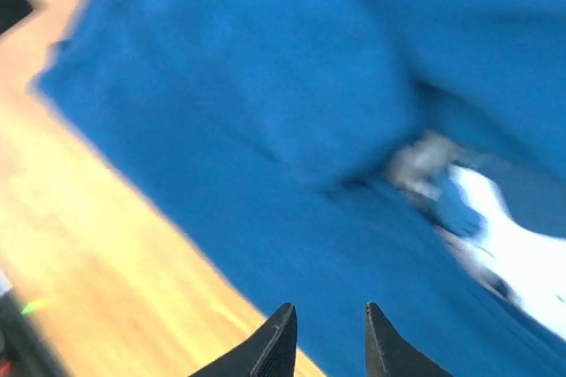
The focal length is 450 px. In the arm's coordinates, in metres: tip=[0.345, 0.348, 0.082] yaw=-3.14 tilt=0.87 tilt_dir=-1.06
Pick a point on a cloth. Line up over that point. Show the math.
Cloth: at (253, 102)
Where the gripper would land: (400, 280)
Offset right in the image ≈ -0.069 m
Offset up in the image ≈ 0.082 m
Image right, in the arm's axes = (cos(yaw), sin(yaw)) = (cos(-3.14), sin(-3.14)) = (-1.000, -0.002)
Image up, in the arm's axes = (-sin(yaw), cos(yaw)) = (0.002, -1.000)
Move = offset right · image right + offset up · image up = -0.069 · (-1.000, -0.002) + 0.082 · (0.002, -1.000) = (0.069, -0.082) m
Target = tip + move = (0.345, 0.348) + (0.069, -0.082) = (0.414, 0.266) m
Length of the move = √(0.069² + (-0.082)²) = 0.107 m
Already lined up (within 0.02 m)? 0.107 ≥ 0.02, so no
